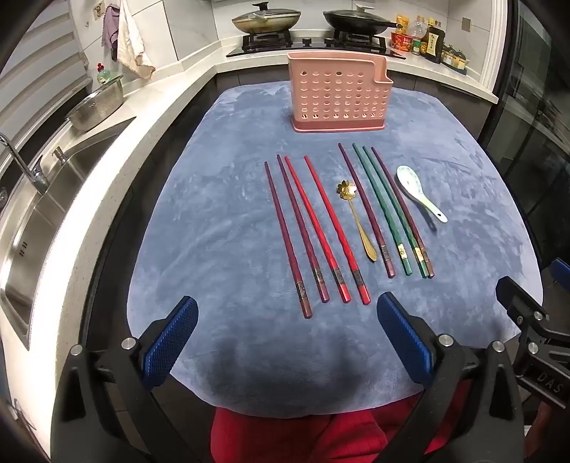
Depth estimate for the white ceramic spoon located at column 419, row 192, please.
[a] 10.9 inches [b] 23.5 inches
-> a
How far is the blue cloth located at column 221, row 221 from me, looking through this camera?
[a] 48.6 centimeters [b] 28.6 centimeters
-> b
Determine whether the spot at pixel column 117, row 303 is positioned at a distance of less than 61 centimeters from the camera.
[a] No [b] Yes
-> b
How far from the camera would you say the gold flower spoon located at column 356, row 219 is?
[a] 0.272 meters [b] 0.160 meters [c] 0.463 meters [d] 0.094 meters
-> a
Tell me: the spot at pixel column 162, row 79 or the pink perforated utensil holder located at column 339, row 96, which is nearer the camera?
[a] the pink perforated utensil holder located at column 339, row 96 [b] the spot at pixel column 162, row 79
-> a
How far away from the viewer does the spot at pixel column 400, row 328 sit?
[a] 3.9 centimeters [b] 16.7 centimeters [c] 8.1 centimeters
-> c
